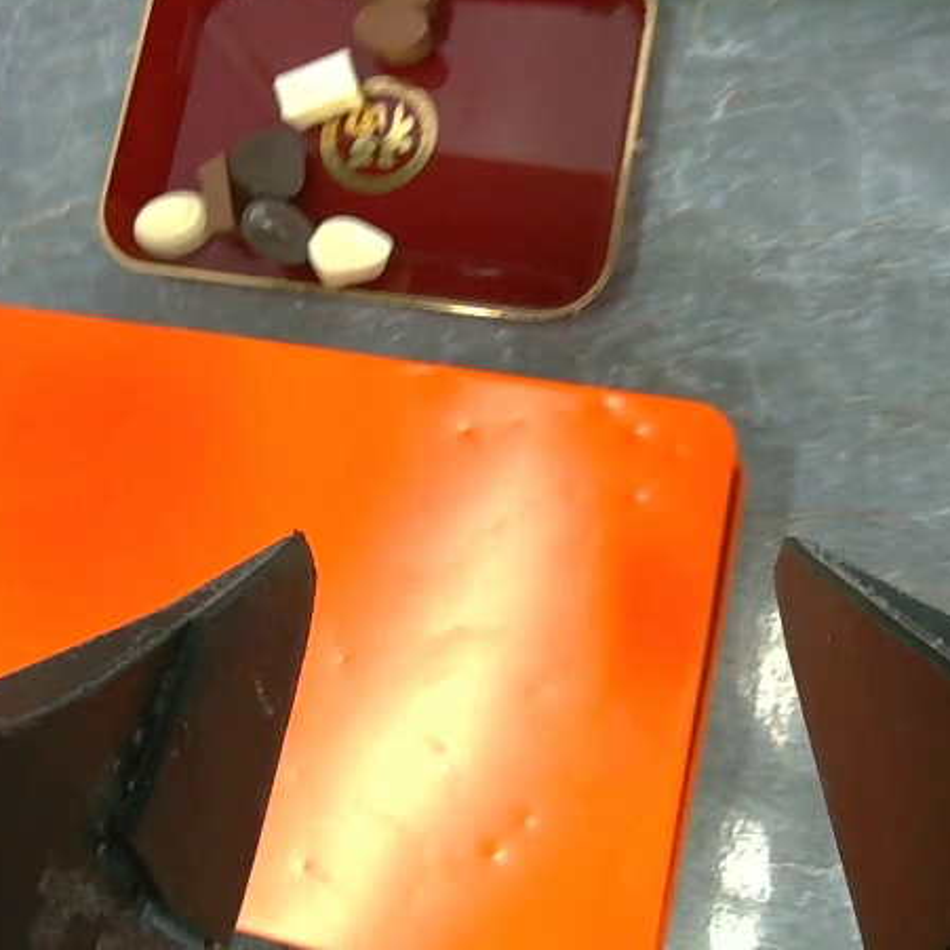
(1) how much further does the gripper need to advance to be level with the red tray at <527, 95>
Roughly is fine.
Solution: About 282mm, forward only.
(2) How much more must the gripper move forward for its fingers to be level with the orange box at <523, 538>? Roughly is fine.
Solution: 76mm or so.
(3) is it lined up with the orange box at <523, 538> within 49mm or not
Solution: No
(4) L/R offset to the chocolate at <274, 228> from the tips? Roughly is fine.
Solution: Estimate: 120mm to the left.
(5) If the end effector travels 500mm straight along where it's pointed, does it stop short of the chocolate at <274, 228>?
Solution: No
